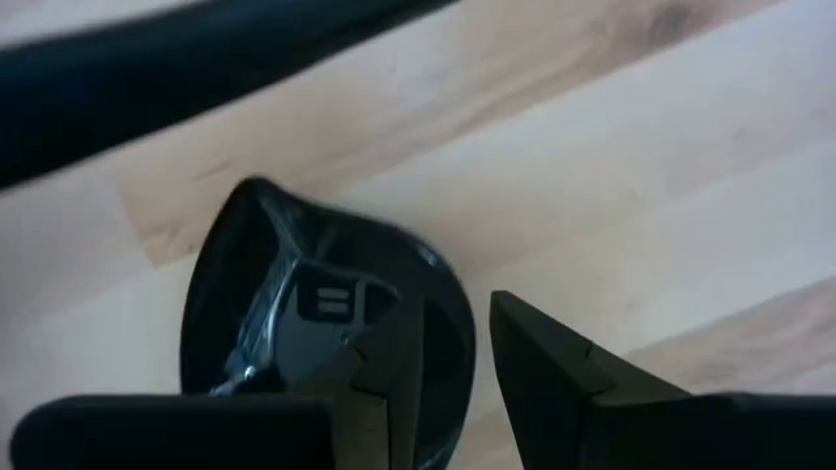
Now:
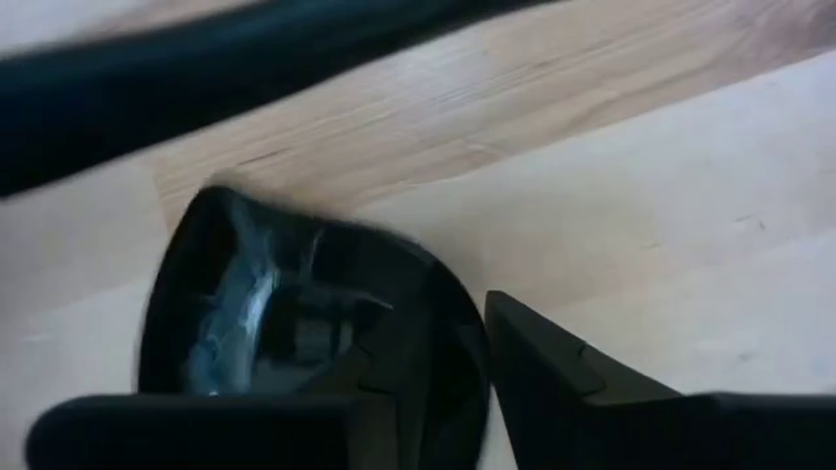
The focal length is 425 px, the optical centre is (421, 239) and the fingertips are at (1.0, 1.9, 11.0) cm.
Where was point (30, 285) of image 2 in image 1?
[27, 295]
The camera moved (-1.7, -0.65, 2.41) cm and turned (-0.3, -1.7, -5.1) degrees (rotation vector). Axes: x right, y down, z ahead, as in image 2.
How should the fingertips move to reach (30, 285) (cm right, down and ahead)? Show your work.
Match in image 1: (27, 295)
Lens distortion: small
With the camera's turn undone = (27, 295) rotated by (0.3, 1.7, 5.1) degrees = (47, 258)
Disparity in y = 258 - 285 = -27 px
Pixels from centre = 258 - 239 = 19 px
Depth = (focal length * move down - pixels from centre * move ahead) / disparity = (425 * (-0.65) - 19 * 2.41) / (-27) = (-276.25 - 45.79) / (-27) = -322.04 / (-27) = 11.9 cm
Right of the camera ≈ -11.1 cm
Down from the camera ≈ 1.3 cm
From the fingertips = (right, down, depth) - fingertips = (-11.1, 1.3, 11.9) - (1.0, 1.9, 11.0) = (-12.1, -0.6, 0.9) cm
Between the fingers? no
